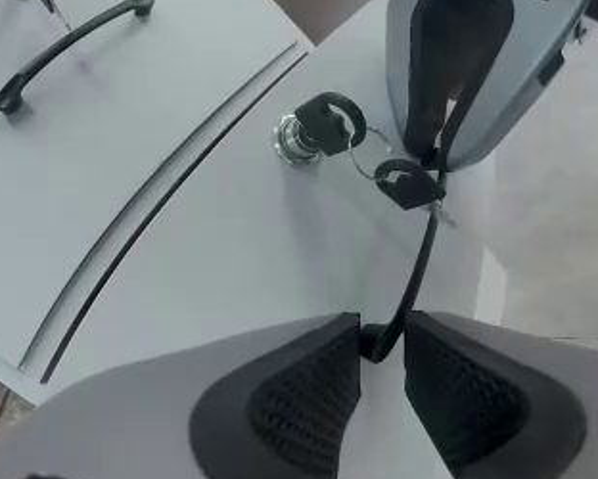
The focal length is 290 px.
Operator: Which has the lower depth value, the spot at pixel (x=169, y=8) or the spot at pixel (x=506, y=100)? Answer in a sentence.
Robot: The spot at pixel (x=506, y=100) is closer to the camera.
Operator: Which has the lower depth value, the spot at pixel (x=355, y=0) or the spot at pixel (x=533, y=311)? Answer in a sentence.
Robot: The spot at pixel (x=533, y=311) is closer to the camera.
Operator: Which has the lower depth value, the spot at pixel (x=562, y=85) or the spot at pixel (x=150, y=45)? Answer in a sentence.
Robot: The spot at pixel (x=150, y=45) is closer to the camera.
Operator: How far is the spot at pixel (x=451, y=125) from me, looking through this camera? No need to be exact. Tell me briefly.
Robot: Roughly 11 cm from the viewpoint.
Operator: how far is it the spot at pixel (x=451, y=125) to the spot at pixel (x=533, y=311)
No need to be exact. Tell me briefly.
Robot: Estimated: 40 cm.
